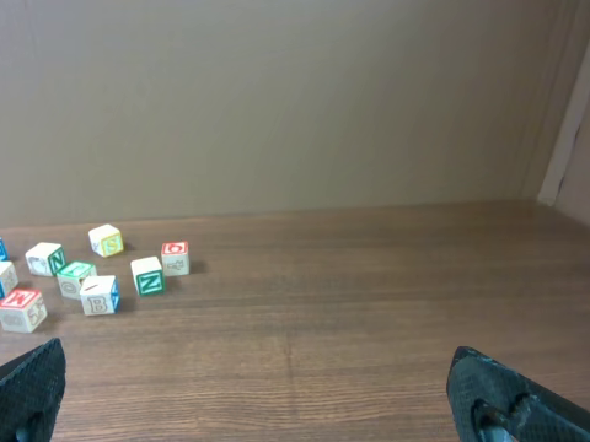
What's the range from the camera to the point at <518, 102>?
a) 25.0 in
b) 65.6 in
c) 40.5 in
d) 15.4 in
a
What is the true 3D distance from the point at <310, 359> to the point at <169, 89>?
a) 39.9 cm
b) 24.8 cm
a
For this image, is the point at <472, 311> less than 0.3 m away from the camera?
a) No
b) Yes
a
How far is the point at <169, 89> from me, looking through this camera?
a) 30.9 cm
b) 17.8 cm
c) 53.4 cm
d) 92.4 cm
c
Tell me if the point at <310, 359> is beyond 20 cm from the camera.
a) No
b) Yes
b
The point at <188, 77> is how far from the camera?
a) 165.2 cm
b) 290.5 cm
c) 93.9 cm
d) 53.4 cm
d
